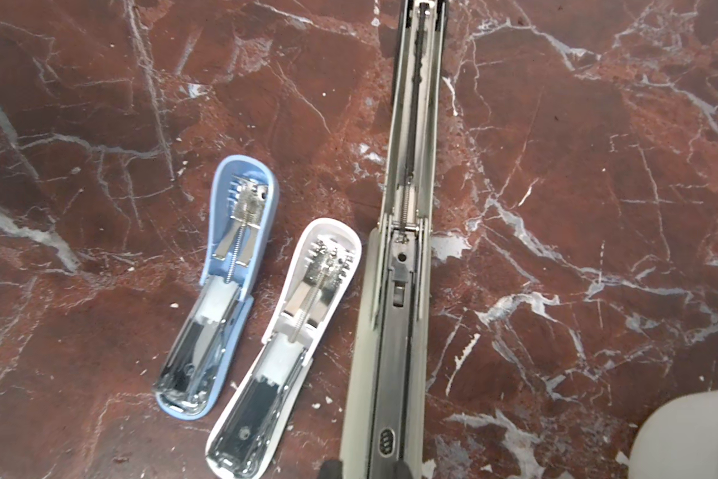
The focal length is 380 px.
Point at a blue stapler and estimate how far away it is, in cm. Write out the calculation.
Location: (245, 196)
Edges: (182, 418), (256, 160)
Apparent span = √((256 - 182)² + (418 - 160)²) = 268 px
Real span ≈ 11.2 cm
Distance from the camera = focal length × real span / apparent span = 380 × 11.2 / 268 = 15.9 cm
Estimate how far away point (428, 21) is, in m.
0.21
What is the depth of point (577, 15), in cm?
24.6
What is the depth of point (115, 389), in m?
0.18
